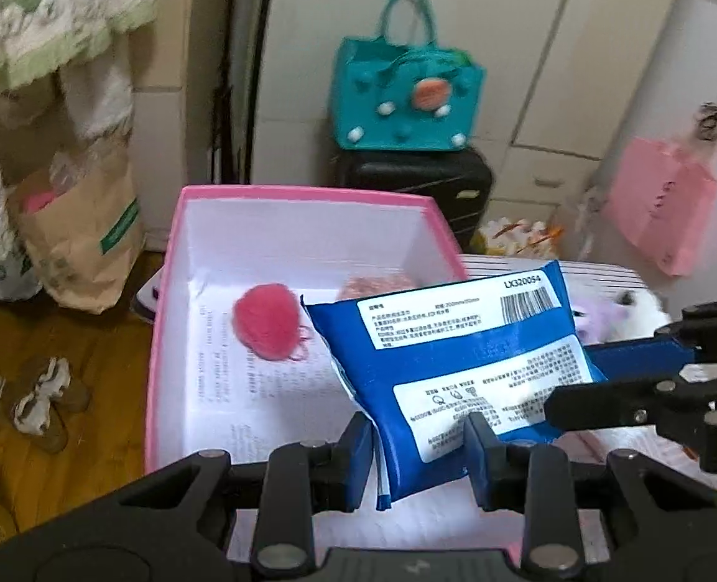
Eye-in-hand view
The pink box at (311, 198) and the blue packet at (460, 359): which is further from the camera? The pink box
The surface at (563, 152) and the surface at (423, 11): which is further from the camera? The surface at (563, 152)
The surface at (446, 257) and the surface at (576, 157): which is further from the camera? The surface at (576, 157)
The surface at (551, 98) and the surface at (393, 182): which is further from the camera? The surface at (551, 98)
